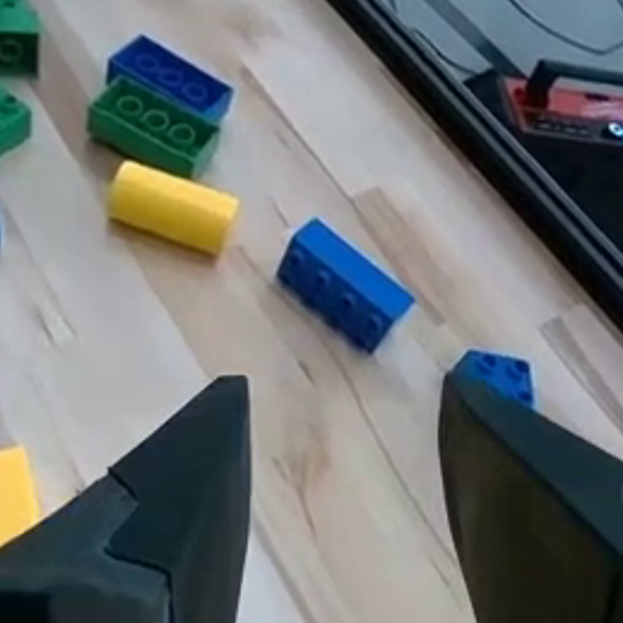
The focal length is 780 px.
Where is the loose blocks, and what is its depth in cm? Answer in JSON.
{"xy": [159, 203], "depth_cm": 37.9}
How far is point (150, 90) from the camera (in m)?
0.421
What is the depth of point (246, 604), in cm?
30.4
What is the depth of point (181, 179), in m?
0.413
